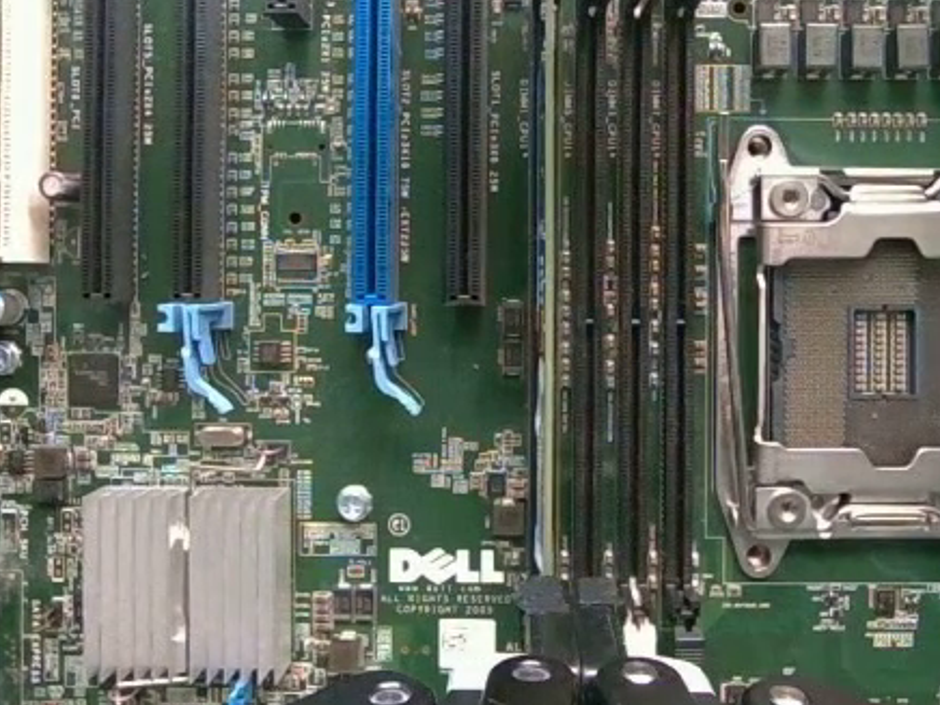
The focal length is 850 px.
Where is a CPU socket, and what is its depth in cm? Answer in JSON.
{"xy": [885, 328], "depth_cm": 19.6}
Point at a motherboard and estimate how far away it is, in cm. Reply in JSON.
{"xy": [335, 466], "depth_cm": 19.9}
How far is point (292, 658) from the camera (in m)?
0.198
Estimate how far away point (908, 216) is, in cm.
19.1
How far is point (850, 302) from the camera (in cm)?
19.6
